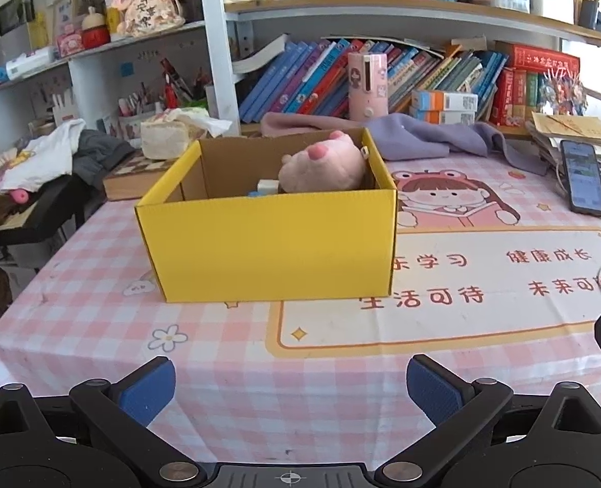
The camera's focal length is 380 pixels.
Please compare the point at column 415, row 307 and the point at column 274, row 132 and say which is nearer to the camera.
The point at column 415, row 307.

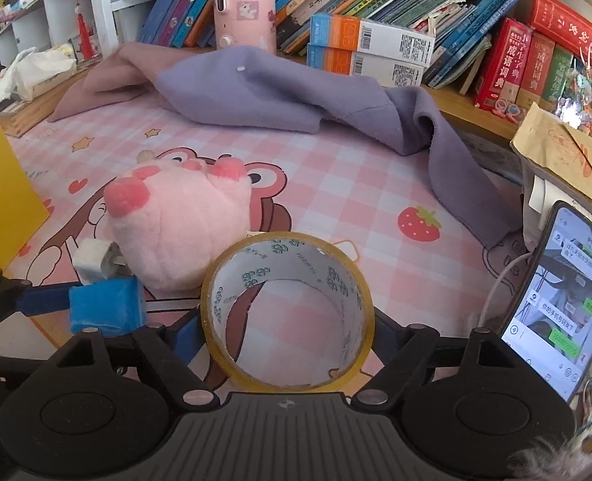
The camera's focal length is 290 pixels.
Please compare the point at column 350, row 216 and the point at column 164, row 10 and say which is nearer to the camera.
The point at column 350, row 216.

